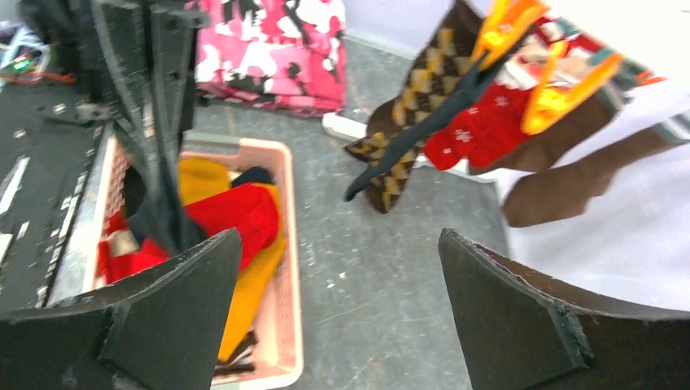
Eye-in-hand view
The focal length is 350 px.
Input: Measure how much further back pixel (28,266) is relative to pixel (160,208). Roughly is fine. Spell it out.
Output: six inches
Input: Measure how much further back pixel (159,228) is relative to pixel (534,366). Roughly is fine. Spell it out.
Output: six inches
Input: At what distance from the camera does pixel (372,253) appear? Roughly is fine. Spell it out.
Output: twenty-two inches
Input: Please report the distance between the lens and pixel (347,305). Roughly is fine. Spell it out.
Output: twenty inches
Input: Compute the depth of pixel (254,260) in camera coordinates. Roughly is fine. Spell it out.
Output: seventeen inches
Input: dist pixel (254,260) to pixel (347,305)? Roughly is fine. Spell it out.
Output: six inches
